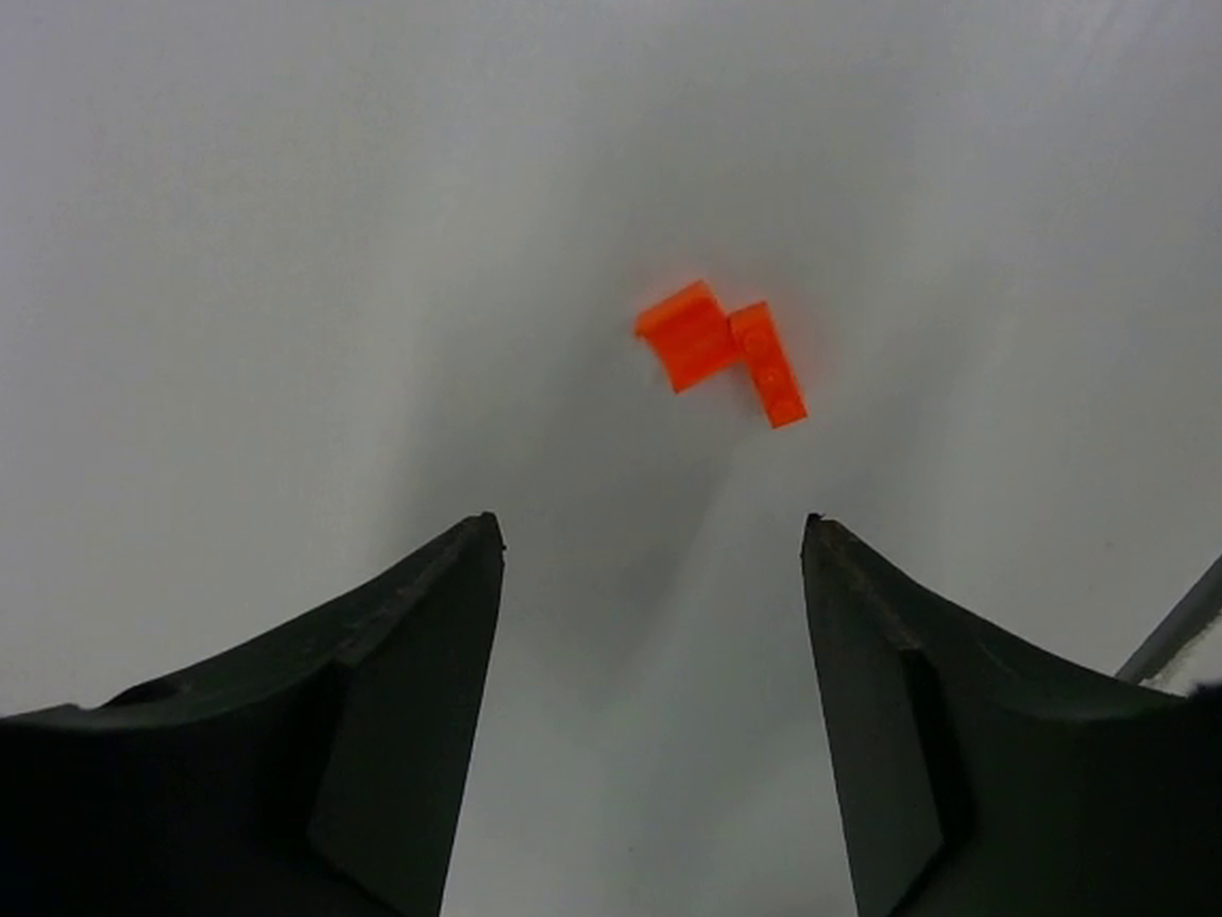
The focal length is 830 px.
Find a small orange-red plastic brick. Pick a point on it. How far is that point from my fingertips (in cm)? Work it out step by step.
Where the fingertips would meet: pixel (649, 535), depth ≈ 14.9 cm
Small orange-red plastic brick: pixel (686, 330), depth ≈ 16.8 cm
Forward = object depth − fingertip depth = 16.8 − 14.9 = 1.9 cm
Right of the fingertips ≈ 0.7 cm
Down from the fingertips ≈ -3.9 cm
Total distance = √(forward² + right² + down²) = √(1.9² + 0.7² + (-3.9)²) = 4.4 cm
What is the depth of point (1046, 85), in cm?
14.9
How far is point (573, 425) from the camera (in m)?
0.184
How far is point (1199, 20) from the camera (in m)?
0.143
